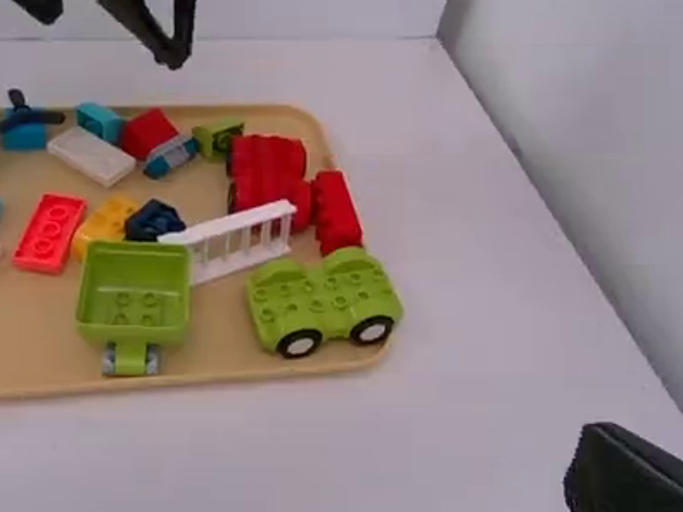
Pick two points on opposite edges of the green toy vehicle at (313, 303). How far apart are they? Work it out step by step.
Real size ≈ 9.3 cm
Opposite edges: (250, 314), (394, 290)
Size in the image = √((394 - 250)² + (314 - 290)²) = 146 px
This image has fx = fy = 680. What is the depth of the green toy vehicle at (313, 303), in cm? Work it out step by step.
Depth = focal length · real size / size in the image = 680 · 9.3 / 146 = 43.3 cm
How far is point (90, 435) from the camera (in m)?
0.382
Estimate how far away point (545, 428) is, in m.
0.414
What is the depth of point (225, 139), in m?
0.546
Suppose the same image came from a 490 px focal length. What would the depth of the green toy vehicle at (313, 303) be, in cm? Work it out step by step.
Depth = focal length · real size / size in the image = 490 · 9.3 / 146 = 31.2 cm
